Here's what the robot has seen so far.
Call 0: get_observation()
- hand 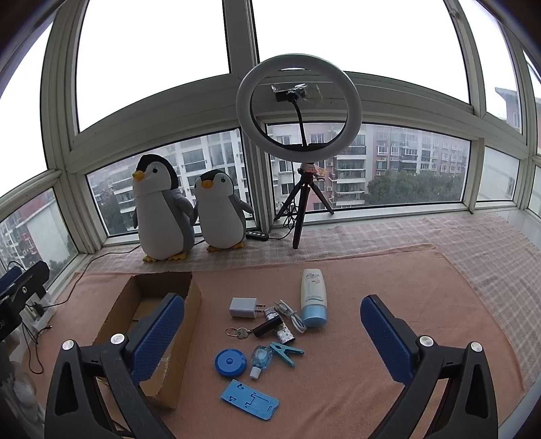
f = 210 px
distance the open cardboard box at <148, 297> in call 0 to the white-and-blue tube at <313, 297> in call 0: 14.4 inches.
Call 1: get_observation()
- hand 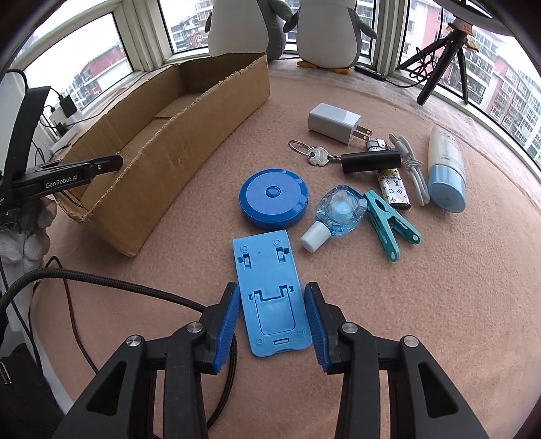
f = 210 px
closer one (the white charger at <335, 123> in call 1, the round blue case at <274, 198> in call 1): The round blue case.
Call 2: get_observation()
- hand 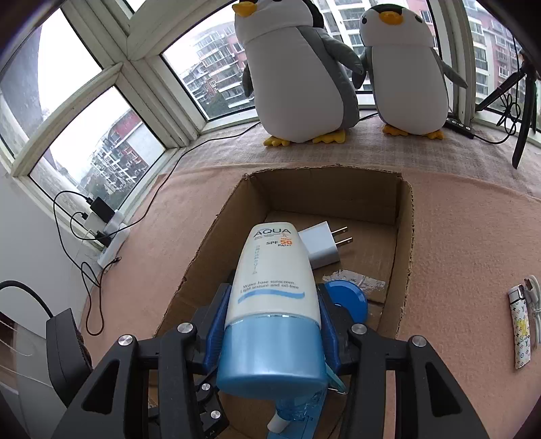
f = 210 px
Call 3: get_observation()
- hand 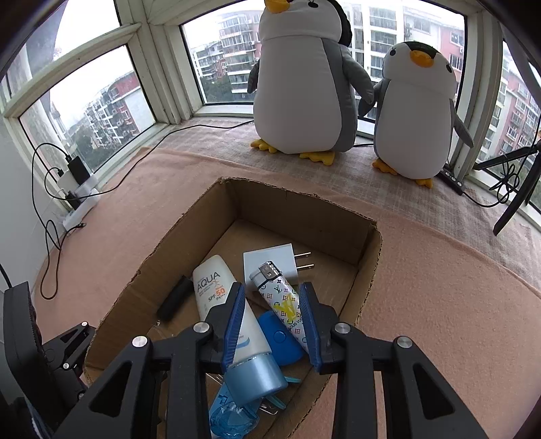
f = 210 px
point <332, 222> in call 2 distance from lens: 8.4 inches.
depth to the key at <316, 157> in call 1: 6.8 inches.
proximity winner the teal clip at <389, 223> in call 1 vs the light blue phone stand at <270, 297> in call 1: The light blue phone stand.
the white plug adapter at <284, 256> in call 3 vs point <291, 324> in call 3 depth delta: 1.4 inches.
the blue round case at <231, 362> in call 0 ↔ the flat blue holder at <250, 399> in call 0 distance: 2.7 inches.
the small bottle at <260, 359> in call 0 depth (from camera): 10.7 inches.
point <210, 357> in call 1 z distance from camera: 2.5 inches.
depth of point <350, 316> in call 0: 13.2 inches.
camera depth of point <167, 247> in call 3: 7.1 inches.
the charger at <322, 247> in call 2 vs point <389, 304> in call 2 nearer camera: Point <389, 304> in call 2.
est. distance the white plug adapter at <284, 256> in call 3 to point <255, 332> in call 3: 2.8 inches.
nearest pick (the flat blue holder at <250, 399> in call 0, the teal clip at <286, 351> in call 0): The flat blue holder.
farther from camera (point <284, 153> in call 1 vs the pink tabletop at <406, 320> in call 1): Point <284, 153> in call 1.
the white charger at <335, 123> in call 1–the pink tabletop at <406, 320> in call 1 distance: 7.0 inches.
